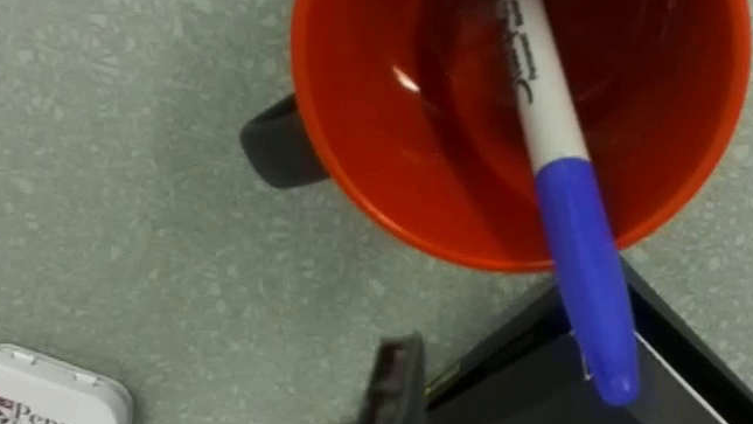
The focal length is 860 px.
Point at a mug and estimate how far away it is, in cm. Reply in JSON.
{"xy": [385, 62], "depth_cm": 22.0}
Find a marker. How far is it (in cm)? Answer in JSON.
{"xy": [580, 224], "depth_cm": 17.0}
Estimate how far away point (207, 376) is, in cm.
31.4
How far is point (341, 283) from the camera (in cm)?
29.0
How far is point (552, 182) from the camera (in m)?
0.18
